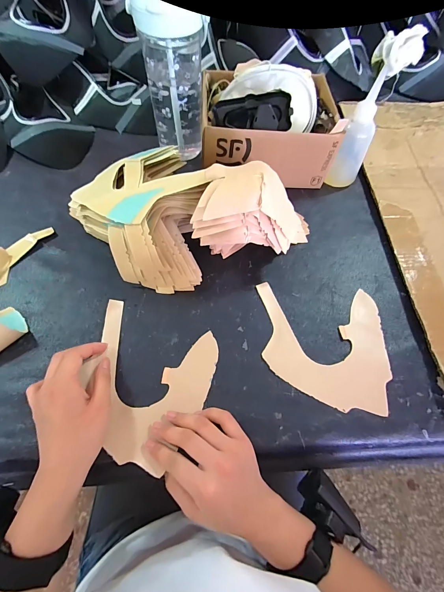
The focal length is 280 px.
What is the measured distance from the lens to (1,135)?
0.486m

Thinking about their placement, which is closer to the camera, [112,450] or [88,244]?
[112,450]

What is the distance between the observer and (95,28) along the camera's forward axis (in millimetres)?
546

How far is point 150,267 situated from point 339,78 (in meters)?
0.581

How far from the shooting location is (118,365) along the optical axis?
0.340 metres

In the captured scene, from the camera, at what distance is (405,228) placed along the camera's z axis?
445mm

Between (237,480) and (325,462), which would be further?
(325,462)

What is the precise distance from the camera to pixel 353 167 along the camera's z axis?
477 mm

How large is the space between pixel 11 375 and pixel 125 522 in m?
0.289

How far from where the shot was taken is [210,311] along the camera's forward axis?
37.7cm

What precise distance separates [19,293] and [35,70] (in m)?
0.438

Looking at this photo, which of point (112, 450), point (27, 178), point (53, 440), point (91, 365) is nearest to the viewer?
point (53, 440)

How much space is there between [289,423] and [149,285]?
0.242m

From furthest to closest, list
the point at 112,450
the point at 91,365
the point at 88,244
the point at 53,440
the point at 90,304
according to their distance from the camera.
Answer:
1. the point at 88,244
2. the point at 90,304
3. the point at 91,365
4. the point at 112,450
5. the point at 53,440

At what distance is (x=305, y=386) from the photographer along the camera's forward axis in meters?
0.337

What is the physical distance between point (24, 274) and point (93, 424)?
0.244m

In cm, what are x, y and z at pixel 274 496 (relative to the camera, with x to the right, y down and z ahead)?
(5.4, 20.4, 29.0)

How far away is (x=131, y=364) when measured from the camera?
0.340m

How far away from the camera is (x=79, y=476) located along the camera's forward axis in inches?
10.18

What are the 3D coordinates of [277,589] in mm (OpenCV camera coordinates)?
(43, 224, 218)

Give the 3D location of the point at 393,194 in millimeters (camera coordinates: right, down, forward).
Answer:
(285, -169, 473)

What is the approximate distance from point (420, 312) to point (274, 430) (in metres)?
0.250

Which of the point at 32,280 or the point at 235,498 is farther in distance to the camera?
the point at 32,280
